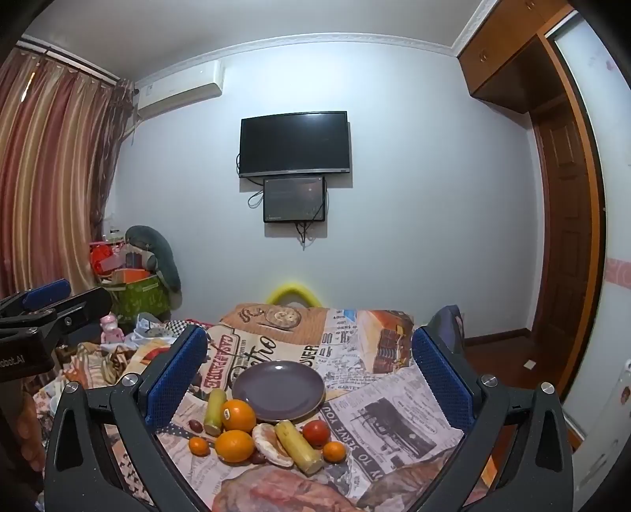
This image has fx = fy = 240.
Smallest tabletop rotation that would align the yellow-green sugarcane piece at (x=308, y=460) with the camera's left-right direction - 52°
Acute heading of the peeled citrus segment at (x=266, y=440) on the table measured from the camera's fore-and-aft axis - 29°
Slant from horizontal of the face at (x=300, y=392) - 10°
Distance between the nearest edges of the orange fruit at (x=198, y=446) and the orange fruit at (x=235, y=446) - 16 mm
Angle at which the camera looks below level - 10°
